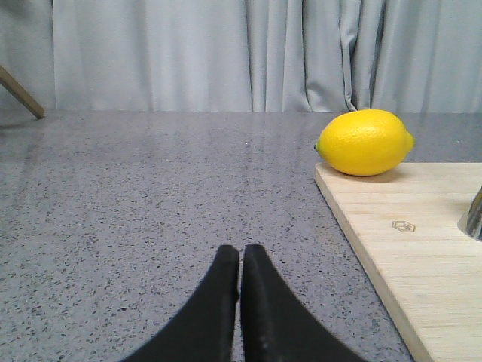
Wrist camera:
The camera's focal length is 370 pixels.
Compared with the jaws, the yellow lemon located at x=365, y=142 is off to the right.
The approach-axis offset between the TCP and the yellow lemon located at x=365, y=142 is twenty-three centimetres.
